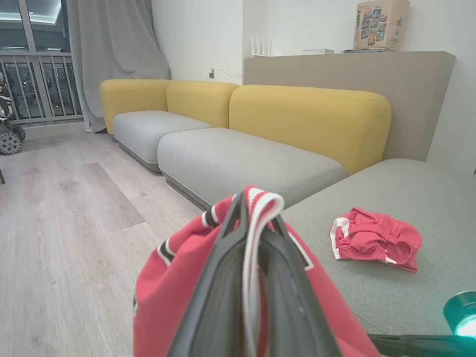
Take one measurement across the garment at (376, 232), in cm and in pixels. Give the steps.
True span ≈ 10.0 cm
Edges: (372, 260), (379, 213)
Apparent span = √((379 - 372)² + (260 - 213)²) = 48 px
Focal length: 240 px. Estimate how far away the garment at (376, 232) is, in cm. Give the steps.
Distance from the camera = focal length · true span / apparent span = 240 · 10.0 / 48 = 50.0 cm
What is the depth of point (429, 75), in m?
1.156
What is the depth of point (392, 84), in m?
1.289
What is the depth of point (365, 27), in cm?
148.8
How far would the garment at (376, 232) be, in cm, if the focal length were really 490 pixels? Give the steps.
Distance from the camera = focal length · true span / apparent span = 490 · 10.0 / 48 = 102.1 cm
